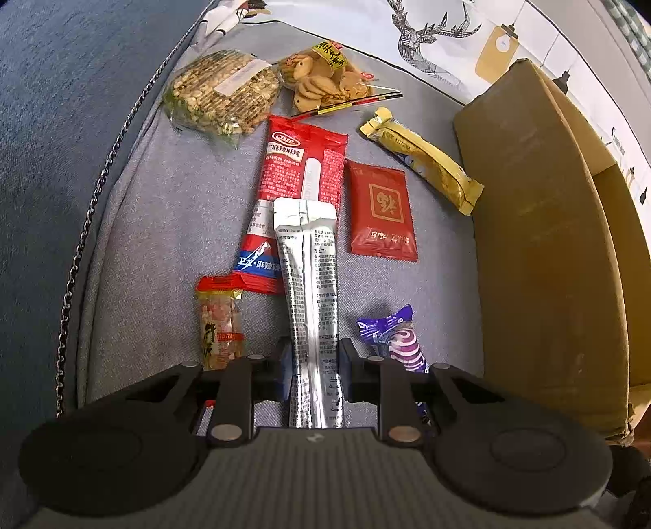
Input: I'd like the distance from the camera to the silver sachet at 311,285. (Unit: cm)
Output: 15.7
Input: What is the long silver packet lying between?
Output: The long silver packet is between the two black gripper fingers.
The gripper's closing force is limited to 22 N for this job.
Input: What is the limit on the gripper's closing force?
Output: The closing force is limited to 22 N.
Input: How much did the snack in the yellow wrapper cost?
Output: I can't tell its price from the photo.
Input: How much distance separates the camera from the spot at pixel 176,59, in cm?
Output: 18.5
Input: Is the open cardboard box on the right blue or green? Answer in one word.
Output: Brown
